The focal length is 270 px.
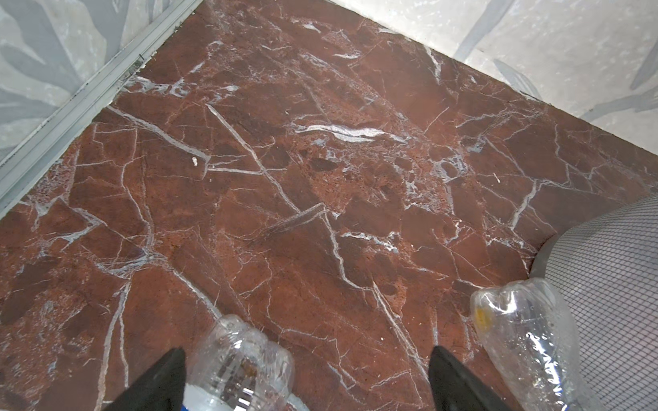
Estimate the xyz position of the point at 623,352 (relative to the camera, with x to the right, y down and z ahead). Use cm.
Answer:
(20.2, 9.5, 20.2)

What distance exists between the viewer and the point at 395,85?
0.342m

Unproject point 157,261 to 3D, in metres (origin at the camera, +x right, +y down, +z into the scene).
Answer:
(-0.134, 0.041, 0.199)

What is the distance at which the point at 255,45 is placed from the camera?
0.311 m

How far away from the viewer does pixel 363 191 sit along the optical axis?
27.2 cm

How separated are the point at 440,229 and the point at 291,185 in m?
0.153

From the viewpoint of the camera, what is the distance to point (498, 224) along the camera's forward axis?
299 millimetres

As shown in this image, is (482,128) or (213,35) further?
(482,128)

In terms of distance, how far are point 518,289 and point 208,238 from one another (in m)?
0.246

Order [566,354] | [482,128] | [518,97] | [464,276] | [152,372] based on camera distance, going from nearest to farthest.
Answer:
[152,372] → [566,354] → [464,276] → [482,128] → [518,97]

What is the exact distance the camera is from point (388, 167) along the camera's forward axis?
291 mm

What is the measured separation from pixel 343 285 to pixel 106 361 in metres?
0.177

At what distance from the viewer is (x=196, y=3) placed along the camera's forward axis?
314mm

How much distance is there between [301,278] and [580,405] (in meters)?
0.206

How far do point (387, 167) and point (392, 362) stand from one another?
0.560 feet

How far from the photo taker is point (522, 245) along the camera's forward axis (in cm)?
29.6

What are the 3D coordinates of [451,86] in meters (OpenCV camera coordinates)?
(0.157, -0.144, 0.367)

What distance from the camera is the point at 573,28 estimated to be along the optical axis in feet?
1.174

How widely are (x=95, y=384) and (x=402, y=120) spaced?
0.350 m

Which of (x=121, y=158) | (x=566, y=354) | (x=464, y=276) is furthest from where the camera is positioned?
(x=464, y=276)

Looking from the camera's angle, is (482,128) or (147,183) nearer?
(147,183)

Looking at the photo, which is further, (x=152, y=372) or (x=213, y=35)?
(x=213, y=35)

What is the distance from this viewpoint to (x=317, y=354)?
0.673ft
